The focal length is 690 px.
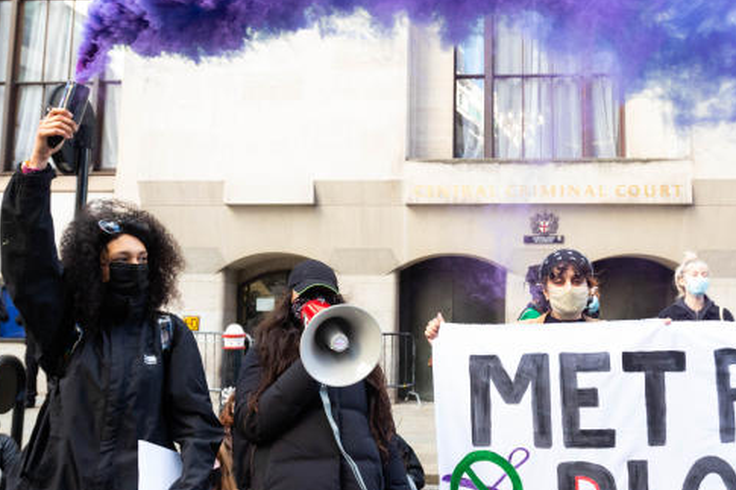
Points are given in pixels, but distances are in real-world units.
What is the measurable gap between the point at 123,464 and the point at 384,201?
1022 centimetres

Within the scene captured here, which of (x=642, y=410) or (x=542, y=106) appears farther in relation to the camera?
(x=542, y=106)

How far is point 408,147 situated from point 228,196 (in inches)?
131

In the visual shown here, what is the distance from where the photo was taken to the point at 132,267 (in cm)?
237

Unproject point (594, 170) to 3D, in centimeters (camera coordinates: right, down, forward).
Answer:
(385, -126, 1151)

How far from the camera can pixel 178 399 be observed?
93.8 inches

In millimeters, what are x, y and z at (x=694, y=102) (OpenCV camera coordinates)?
(3989, -1737, 8200)

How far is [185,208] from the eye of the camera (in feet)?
42.1

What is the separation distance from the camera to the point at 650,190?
11365mm

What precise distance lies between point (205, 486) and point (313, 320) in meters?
0.71

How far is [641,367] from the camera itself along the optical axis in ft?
8.67

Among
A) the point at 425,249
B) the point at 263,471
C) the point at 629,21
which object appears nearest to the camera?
the point at 263,471

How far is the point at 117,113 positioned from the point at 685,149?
1112cm

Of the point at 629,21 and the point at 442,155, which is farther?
the point at 442,155

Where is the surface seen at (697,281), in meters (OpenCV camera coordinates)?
(2.36, 0.26, 4.76)

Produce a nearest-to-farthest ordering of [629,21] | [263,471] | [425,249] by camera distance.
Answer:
[263,471]
[629,21]
[425,249]

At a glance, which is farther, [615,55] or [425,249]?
[425,249]

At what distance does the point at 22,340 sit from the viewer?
13437mm

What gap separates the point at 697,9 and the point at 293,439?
21.7ft

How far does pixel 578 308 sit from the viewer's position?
3.19m

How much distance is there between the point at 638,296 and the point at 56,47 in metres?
12.9

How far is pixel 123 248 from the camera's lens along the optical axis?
2.41m

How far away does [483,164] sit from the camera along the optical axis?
39.1 ft
